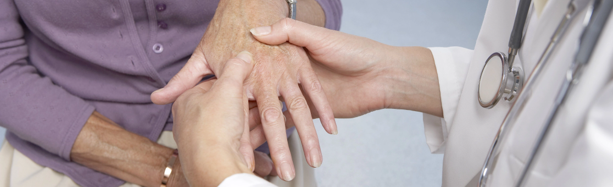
Side to side, the width of the stethoscope chest piece at (x=499, y=81) is about 4.6 centimeters.
